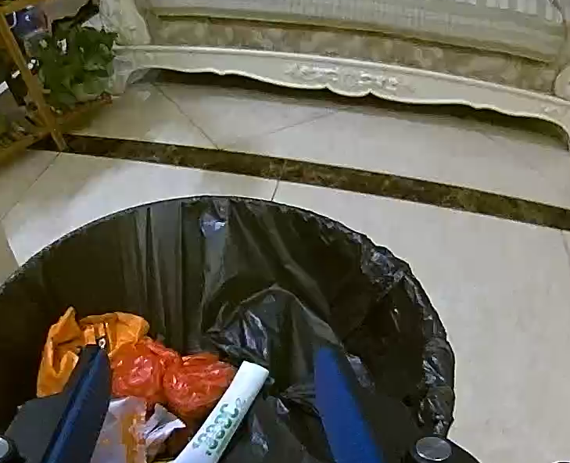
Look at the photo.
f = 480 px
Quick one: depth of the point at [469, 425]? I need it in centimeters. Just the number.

76.6

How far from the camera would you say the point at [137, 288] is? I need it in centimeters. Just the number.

33.0

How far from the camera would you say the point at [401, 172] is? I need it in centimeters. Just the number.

128.4

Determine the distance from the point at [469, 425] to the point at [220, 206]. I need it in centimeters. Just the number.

67.5

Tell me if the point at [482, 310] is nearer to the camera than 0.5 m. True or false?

False.

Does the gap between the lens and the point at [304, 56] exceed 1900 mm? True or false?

False.

